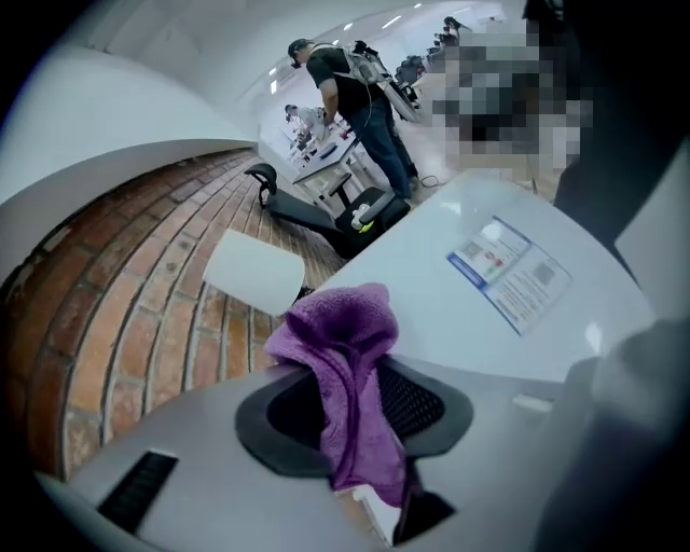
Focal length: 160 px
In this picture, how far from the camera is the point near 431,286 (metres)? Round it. about 0.13 m
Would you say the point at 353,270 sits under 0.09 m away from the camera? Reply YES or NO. NO
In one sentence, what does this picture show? It shows an office-like room seen through a wide-angle lens, with a purple cloth in the foreground and people working at tables behind.
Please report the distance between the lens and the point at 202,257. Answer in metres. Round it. about 0.33 m
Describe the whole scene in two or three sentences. A wide-angle view shows a bright indoor workspace with white tables, black office chairs and a brick-patterned surface on the left. A purple cloth is draped in the foreground, and a printed blue-and-white sheet lies on the white table. In the background, a person in a dark shirt, jeans and a cap stands by a table, with other people further back.
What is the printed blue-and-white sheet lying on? A white table
